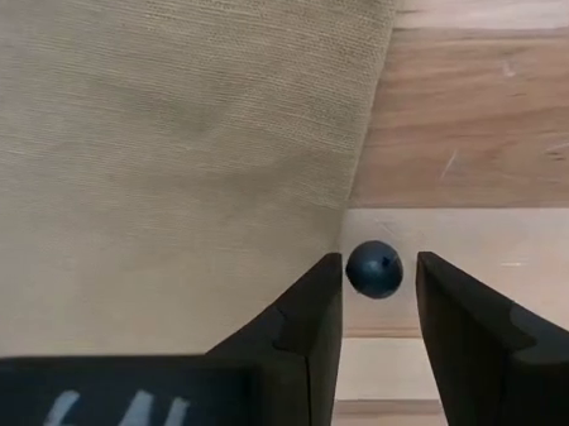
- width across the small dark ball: 15 millimetres.
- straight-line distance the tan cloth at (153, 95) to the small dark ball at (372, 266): 66 millimetres.
